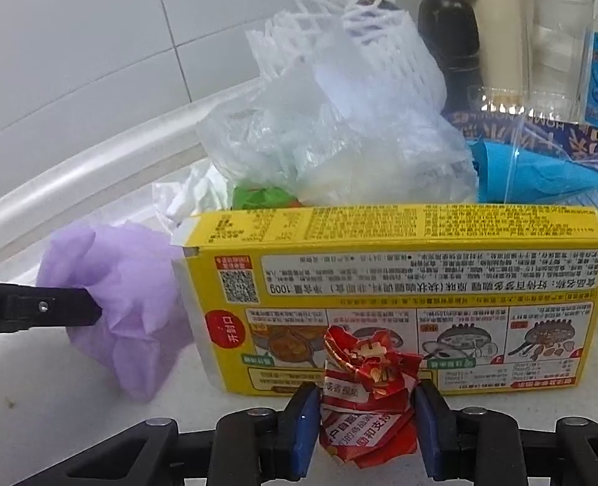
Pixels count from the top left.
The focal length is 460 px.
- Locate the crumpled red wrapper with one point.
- (x=368, y=404)
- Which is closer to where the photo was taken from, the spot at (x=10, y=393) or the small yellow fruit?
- I can't answer that: there isn't a small yellow fruit in the photo.
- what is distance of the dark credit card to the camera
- There isn't a dark credit card in this view.
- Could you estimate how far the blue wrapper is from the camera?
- Somewhere near 202 millimeters.
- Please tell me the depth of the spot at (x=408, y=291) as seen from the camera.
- 155 millimeters.
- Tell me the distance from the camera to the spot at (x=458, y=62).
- Close to 323 millimeters.
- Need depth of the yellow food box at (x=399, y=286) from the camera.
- The yellow food box at (x=399, y=286) sits about 155 millimeters away.
